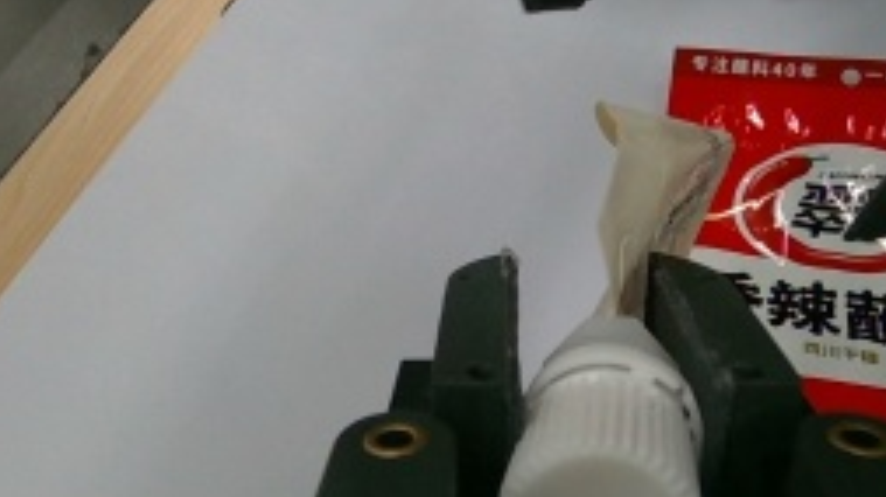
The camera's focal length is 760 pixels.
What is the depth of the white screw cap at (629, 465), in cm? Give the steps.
Actual size: about 1.9 cm
Edges: (509, 465), (695, 465)
Apparent size = 695 - 509 = 186 px
Distance from the camera = focal length * actual size / apparent size = 760 * 1.9 / 186 = 7.8 cm
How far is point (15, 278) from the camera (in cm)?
39.2
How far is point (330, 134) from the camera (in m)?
0.398
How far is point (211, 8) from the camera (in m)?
0.499
